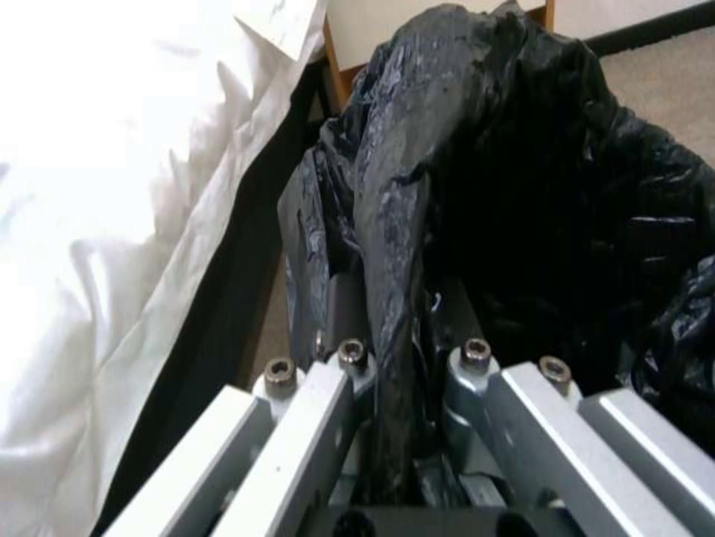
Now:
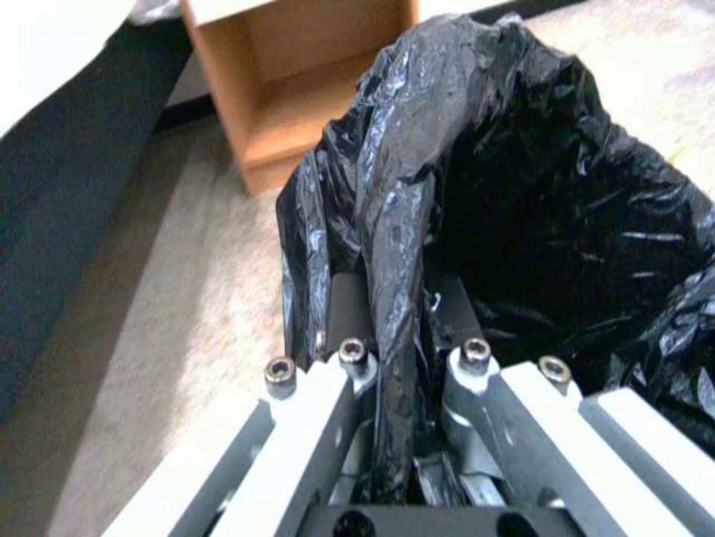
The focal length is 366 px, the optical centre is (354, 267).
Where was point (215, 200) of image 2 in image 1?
hidden
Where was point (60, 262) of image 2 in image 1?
[253, 284]
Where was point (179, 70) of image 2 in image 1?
[311, 107]
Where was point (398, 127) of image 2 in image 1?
moved
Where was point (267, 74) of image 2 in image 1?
hidden
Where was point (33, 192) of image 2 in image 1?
[242, 228]
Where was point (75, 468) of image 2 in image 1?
hidden
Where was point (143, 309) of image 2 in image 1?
[279, 320]
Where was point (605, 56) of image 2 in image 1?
out of view
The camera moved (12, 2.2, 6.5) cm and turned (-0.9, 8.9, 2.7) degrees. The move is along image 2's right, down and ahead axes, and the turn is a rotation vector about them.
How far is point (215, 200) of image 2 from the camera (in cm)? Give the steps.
Same point in image 1: hidden, so can't triangulate
Estimated depth ≈ 82.1 cm
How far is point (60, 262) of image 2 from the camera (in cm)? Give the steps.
Same point in image 1: (253, 284)
Lens distortion: small
With the camera's turn undone = (253, 284) rotated by (0.9, -8.9, -2.7) degrees = (190, 285)
Parallax in x = 190 − 60 = 130 px
Pixels from centre = 190 − 354 = -164 px
Depth = (focal length × move right − pixels from centre × move ahead) ÷ parallax = (366 × 12 − (-164) × 6.5) ÷ 130 = (4392 − (-1066)) ÷ 130 = 5458 ÷ 130 = 42.0 cm
